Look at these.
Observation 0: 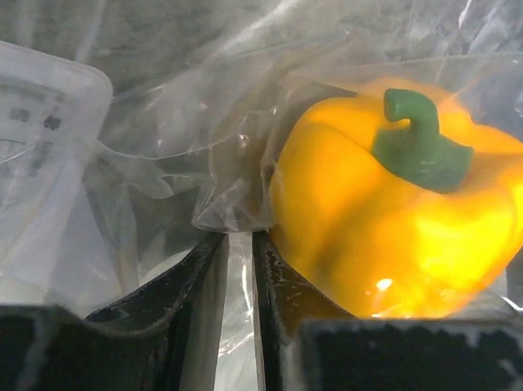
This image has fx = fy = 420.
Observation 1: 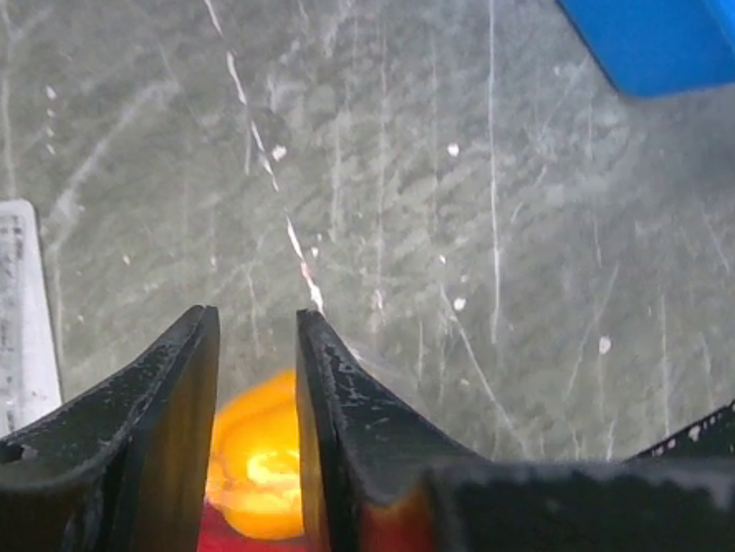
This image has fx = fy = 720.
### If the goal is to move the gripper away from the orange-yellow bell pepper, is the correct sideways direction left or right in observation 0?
left

